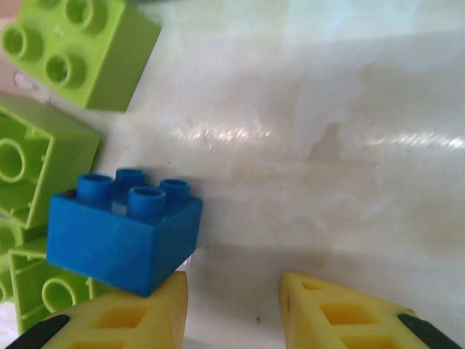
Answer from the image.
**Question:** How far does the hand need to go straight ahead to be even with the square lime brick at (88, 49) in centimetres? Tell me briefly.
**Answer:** The square lime brick at (88, 49) is 1.6 cm ahead.

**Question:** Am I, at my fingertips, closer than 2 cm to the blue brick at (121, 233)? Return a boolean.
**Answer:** false

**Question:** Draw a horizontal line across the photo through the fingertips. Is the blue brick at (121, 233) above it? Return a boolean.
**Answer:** True.

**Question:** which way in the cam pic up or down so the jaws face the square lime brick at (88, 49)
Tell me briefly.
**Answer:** Needs to go up.

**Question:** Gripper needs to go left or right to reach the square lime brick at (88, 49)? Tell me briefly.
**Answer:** Easy: left.

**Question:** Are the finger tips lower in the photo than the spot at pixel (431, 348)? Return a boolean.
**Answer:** False.

